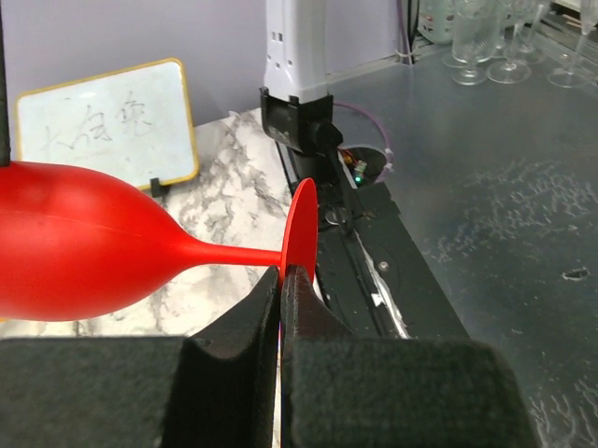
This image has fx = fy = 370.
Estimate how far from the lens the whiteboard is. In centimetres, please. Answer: Depth: 59.7 cm.
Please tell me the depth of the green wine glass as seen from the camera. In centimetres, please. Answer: This image doesn't seem to have a green wine glass in it.
